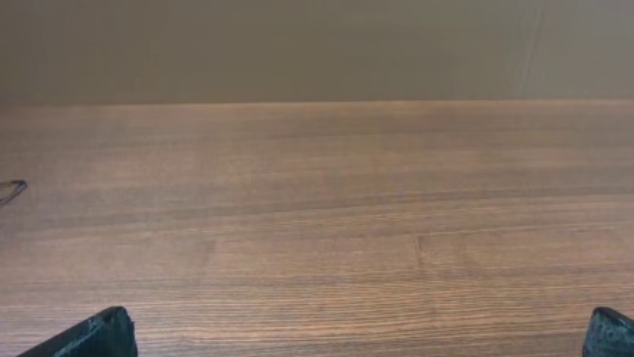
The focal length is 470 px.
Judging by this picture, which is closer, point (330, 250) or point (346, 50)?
point (330, 250)

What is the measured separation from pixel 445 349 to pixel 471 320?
30mm

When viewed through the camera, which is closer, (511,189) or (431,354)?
(431,354)

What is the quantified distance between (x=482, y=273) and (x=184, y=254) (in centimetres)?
23.0

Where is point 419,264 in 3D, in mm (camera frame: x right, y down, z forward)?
(79, 66, 352)

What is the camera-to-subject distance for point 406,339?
0.297m

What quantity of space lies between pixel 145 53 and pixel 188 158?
17.5 centimetres

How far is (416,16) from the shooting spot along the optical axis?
1.803ft

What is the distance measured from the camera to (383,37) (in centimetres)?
56.6

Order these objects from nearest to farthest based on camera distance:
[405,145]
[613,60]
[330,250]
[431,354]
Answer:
[431,354] → [330,250] → [405,145] → [613,60]

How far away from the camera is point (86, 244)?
0.395 m

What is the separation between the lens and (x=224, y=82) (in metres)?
0.607

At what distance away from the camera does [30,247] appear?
0.396 meters

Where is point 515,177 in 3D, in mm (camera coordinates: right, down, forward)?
(199, -1, 447)

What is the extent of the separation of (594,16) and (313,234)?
453 millimetres

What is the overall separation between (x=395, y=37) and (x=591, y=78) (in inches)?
10.84

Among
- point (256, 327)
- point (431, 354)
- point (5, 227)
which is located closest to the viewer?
point (431, 354)

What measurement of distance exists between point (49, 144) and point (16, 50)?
0.465 feet

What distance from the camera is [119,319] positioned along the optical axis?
0.095 m

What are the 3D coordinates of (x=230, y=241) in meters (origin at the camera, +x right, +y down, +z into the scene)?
(-0.069, 0.051, 0.387)

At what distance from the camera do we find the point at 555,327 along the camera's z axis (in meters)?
0.295

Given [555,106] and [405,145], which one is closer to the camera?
[405,145]

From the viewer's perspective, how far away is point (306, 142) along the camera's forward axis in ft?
1.720
